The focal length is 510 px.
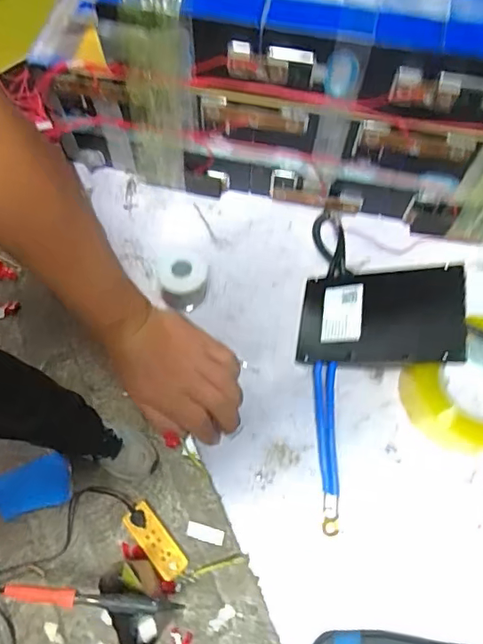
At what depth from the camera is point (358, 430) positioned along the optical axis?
20.59 inches

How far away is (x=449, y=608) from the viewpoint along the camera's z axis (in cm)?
46.2

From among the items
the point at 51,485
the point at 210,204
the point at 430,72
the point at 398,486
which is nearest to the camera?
the point at 430,72

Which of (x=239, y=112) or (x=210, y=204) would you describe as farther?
(x=210, y=204)

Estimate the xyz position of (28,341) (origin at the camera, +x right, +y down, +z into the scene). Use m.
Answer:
(-0.562, 0.045, 1.307)

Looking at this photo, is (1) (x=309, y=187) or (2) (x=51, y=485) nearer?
(1) (x=309, y=187)

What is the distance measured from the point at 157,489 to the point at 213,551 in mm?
184

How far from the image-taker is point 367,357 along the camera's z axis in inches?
19.92

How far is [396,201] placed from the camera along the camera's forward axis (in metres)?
0.592

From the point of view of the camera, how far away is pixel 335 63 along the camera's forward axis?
0.448 m

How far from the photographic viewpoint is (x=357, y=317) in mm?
525

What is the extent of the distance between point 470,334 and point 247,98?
0.320 meters

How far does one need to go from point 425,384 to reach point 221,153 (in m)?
0.333

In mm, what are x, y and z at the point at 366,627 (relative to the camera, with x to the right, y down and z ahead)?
(107, 263, 450)

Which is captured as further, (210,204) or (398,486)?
(210,204)

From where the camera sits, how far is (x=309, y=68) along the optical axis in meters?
0.457

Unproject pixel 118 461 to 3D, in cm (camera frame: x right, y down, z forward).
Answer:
(-28.1, 30.9, 113.6)

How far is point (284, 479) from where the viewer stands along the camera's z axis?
502 mm

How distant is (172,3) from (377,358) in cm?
37.6

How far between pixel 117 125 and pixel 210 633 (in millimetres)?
1020

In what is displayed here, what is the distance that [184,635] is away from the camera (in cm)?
105.7

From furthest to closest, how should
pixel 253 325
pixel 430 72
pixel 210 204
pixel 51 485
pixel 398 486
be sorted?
pixel 51 485 > pixel 210 204 > pixel 253 325 > pixel 398 486 > pixel 430 72

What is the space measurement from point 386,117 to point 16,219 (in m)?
0.346
